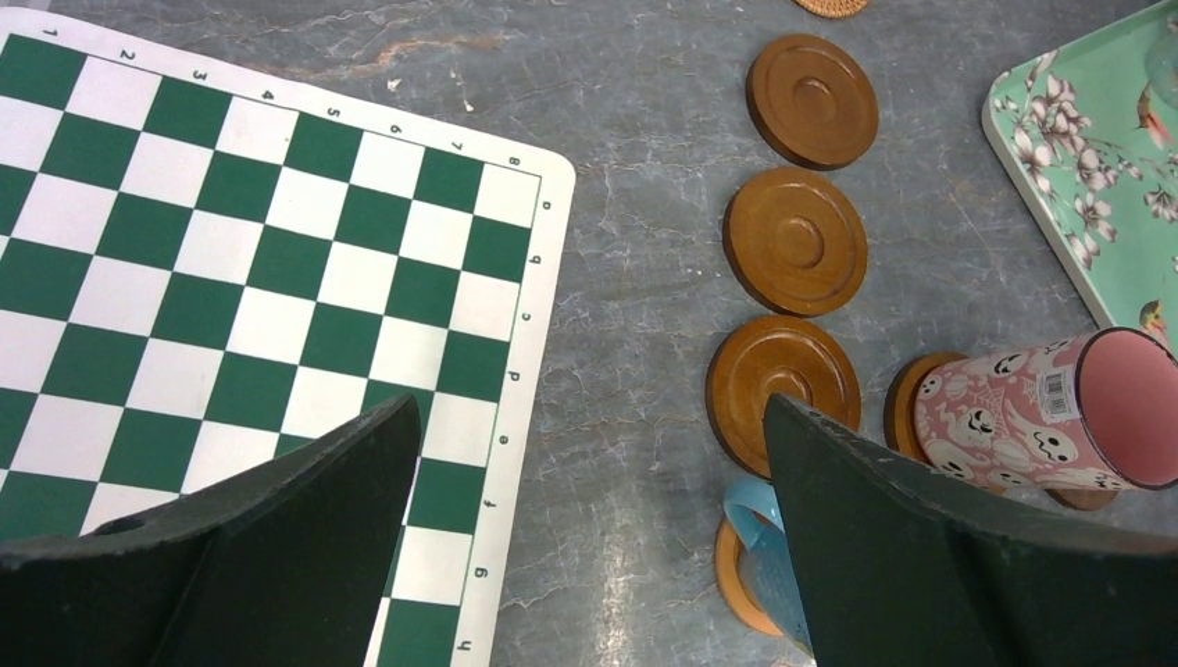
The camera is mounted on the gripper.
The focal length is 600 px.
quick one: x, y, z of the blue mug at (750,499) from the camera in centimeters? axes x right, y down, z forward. (7.3, 7.8, 28.8)
